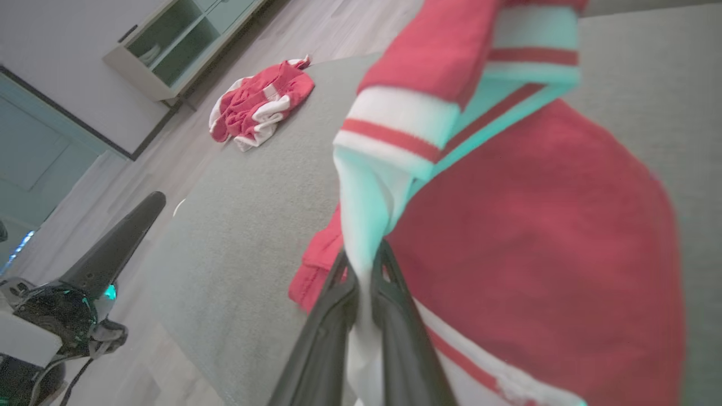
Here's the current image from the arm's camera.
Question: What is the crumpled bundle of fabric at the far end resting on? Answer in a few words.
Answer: the grey surface

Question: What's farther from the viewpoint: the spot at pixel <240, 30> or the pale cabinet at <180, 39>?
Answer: The spot at pixel <240, 30>.

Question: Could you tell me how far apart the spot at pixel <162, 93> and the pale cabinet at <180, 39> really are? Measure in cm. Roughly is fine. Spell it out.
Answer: Thirty-eight centimetres.

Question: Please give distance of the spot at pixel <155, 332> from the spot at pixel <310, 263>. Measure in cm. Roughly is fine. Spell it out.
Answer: Ninety-nine centimetres.

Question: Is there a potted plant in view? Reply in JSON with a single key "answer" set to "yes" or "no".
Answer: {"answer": "no"}

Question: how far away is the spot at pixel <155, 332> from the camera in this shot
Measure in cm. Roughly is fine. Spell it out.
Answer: Ninety centimetres.

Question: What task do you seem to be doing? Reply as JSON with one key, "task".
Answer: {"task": "handling a red and white garment, perhaps to fold or spread it out"}

